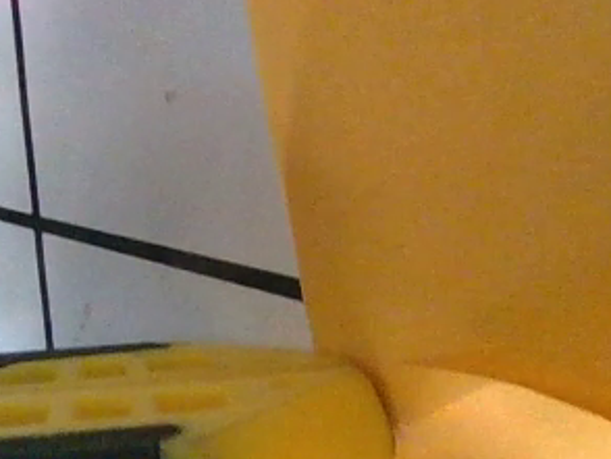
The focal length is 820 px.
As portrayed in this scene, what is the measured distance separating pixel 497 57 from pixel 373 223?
3.1cm

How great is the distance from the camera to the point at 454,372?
0.382 ft

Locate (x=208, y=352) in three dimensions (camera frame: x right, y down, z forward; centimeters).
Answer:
(-1.6, 2.0, 13.4)

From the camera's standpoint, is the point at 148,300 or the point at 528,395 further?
the point at 148,300

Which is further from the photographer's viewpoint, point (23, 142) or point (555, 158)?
point (23, 142)

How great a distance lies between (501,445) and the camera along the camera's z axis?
0.113 metres

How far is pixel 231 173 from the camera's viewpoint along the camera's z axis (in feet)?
0.467

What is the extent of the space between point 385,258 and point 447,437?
0.027m

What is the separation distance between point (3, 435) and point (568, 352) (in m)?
0.071

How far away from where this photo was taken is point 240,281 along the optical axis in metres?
0.146

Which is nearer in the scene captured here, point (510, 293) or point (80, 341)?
point (510, 293)

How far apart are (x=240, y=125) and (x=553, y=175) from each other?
0.057 metres

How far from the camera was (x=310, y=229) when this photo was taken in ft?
0.430

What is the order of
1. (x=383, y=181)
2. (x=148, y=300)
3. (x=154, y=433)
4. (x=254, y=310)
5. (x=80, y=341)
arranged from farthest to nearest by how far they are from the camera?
(x=80, y=341)
(x=148, y=300)
(x=254, y=310)
(x=383, y=181)
(x=154, y=433)

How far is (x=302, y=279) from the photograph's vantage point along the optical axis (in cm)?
13.5

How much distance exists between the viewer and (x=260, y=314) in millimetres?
144

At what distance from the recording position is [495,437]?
0.113 meters

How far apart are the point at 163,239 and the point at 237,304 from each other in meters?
0.023

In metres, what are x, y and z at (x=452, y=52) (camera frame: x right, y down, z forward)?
(0.019, -0.023, 0.107)

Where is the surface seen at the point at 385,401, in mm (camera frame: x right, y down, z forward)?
(12, 26, 126)

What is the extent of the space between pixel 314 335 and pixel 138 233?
0.164ft

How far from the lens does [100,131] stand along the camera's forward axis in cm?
17.0

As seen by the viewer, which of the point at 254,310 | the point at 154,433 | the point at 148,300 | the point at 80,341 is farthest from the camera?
the point at 80,341
